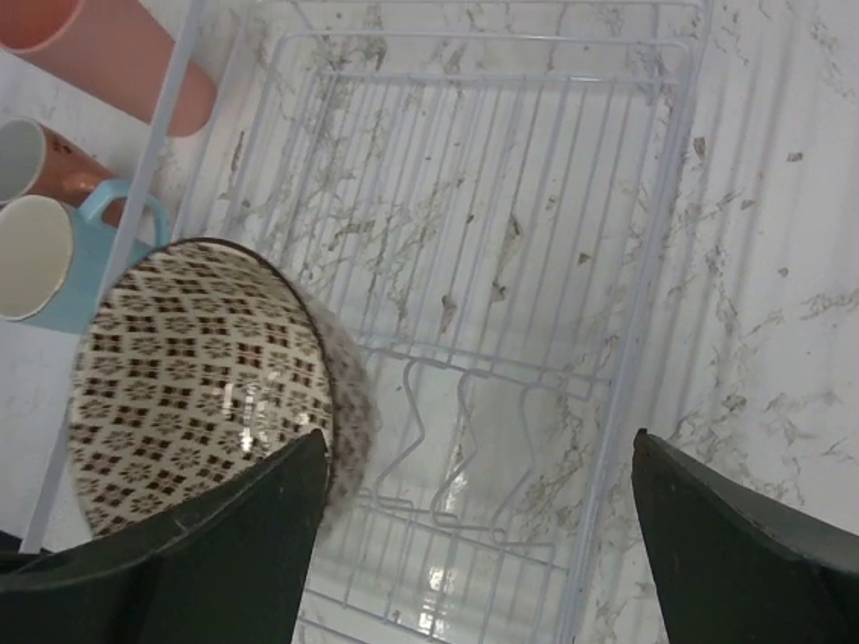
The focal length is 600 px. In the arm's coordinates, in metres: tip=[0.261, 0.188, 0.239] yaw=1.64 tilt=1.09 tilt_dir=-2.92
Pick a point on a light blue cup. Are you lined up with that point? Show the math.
Light blue cup: at (63, 259)
Where the gripper would land if it went straight down: (588, 471)
Gap right in the picture ≈ -0.301 m
Gap up in the picture ≈ 0.131 m
Picture right, in the arm's axes = (cos(yaw), sin(yaw)) = (cos(1.64), sin(1.64)) = (-0.069, 0.998)
Picture up, in the arm's axes = (-sin(yaw), cos(yaw)) = (-0.998, -0.069)
Move = gap right × picture right + gap up × picture up = -0.301 × (-0.069, 0.998) + 0.131 × (-0.998, -0.069) = (-0.110, -0.309) m
Target = tip + move = (0.261, 0.188) + (-0.110, -0.309) = (0.151, -0.121) m
Distance to move = √((-0.110)² + (-0.309)²) = 0.328 m
Lined up (within 0.02 m)? 0.328 ≥ 0.02, so no
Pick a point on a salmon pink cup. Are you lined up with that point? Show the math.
Salmon pink cup: at (121, 61)
Where the gripper would land if it went straight down: (588, 471)
Gap right in the picture ≈ -0.296 m
Gap up in the picture ≈ 0.283 m
Picture right, in the arm's axes = (cos(yaw), sin(yaw)) = (cos(1.64), sin(1.64)) = (-0.069, 0.998)
Picture up, in the arm's axes = (-sin(yaw), cos(yaw)) = (-0.998, -0.069)
Move = gap right × picture right + gap up × picture up = -0.296 × (-0.069, 0.998) + 0.283 × (-0.998, -0.069) = (-0.262, -0.315) m
Target = tip + move = (0.261, 0.188) + (-0.262, -0.315) = (-0.001, -0.127) m
Distance to move = √((-0.262)² + (-0.315)²) = 0.410 m
Lined up (within 0.02 m)? 0.410 ≥ 0.02, so no
